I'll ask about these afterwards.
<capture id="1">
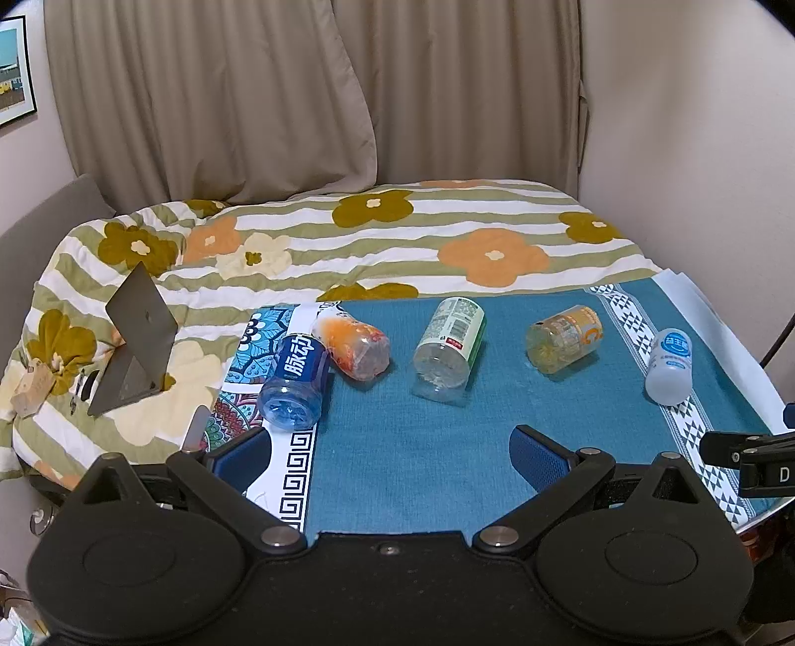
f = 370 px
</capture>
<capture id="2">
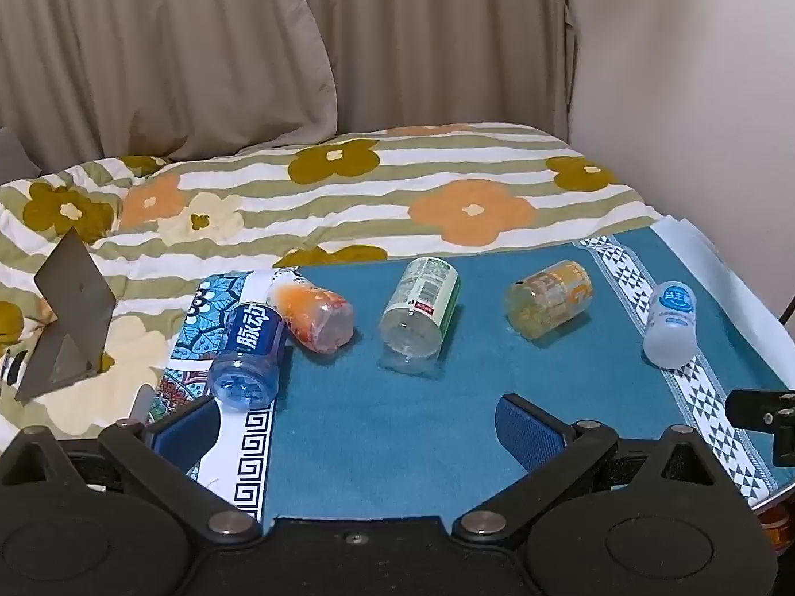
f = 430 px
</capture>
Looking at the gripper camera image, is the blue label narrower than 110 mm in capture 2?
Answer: Yes.
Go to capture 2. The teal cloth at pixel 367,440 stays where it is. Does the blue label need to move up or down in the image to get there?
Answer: Down.
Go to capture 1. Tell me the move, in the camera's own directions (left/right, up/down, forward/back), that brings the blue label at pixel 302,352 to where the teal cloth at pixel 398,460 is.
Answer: 99 mm right, then 102 mm down, then 34 mm back.
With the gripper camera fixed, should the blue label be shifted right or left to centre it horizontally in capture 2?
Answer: Right.
